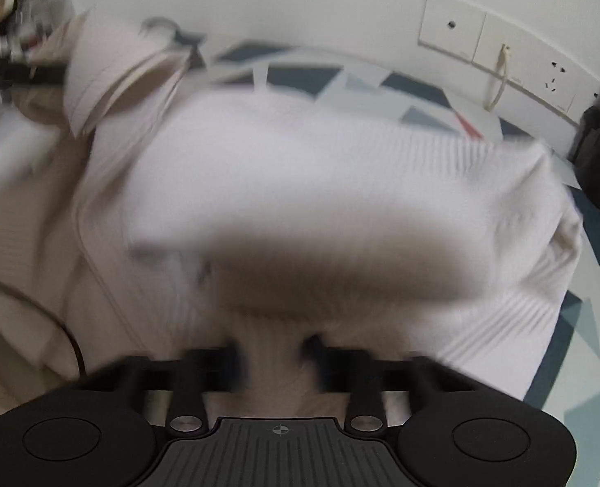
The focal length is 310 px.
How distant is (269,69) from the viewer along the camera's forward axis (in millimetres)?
420

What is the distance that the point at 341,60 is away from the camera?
1.481 feet

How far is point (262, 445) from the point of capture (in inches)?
1.93

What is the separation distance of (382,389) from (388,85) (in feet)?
1.463

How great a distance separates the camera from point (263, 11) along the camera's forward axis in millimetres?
437

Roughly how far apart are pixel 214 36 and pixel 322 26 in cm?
24.5

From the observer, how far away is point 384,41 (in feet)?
1.311

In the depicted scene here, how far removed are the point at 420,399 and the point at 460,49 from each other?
0.485 m

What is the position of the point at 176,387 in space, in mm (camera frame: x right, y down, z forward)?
(-31, 35, 66)

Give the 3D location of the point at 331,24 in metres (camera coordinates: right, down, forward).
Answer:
(0.056, -0.366, 0.415)

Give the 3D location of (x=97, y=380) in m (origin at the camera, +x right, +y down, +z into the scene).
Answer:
(-0.055, 0.037, 0.064)

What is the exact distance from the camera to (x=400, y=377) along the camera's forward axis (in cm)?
7.6

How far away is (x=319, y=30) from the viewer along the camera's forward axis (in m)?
0.432

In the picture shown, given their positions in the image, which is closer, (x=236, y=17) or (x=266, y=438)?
(x=266, y=438)

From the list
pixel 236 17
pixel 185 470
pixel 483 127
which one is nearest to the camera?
pixel 185 470

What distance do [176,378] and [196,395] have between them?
0.011 meters

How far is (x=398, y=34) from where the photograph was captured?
37.8 cm

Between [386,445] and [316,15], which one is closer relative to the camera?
[386,445]

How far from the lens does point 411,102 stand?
1.220 feet

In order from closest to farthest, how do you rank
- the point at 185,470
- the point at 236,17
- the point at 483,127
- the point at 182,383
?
1. the point at 185,470
2. the point at 182,383
3. the point at 483,127
4. the point at 236,17

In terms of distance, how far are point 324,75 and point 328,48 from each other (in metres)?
0.098

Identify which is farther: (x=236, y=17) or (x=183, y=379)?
(x=236, y=17)

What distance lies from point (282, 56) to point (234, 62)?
0.268 ft
